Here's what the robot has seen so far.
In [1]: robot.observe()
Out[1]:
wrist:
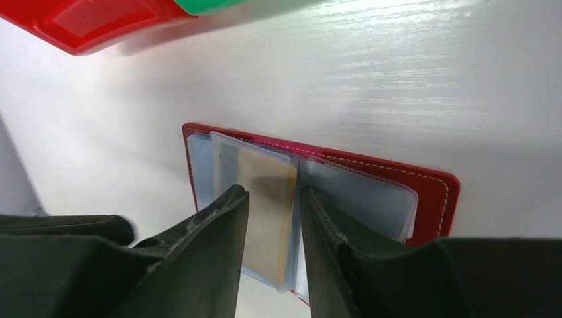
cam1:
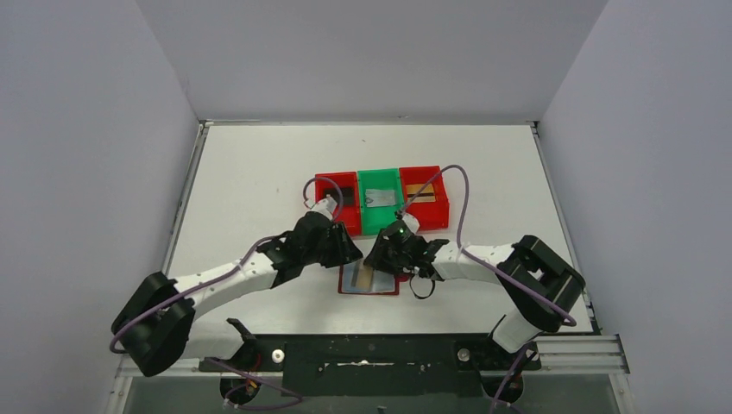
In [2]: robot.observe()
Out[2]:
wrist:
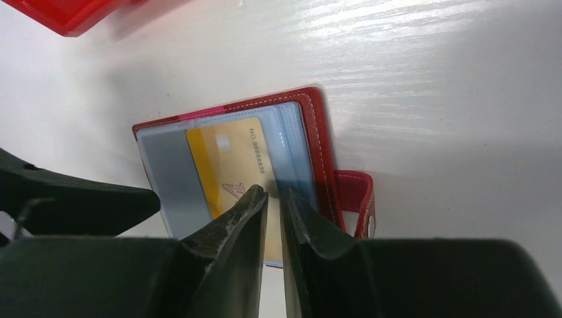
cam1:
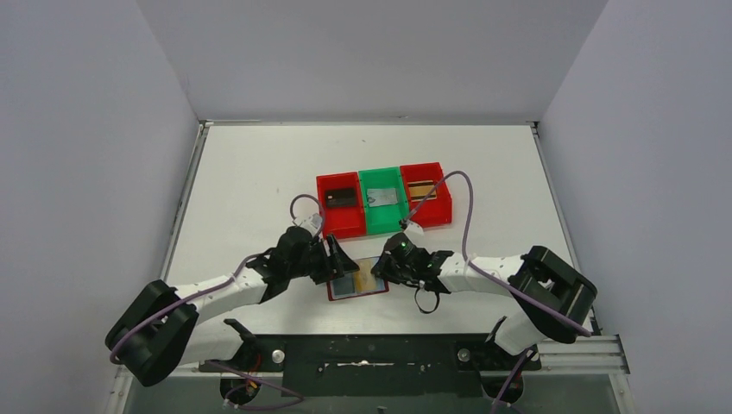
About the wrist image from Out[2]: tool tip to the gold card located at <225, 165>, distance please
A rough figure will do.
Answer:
Roughly 4cm.
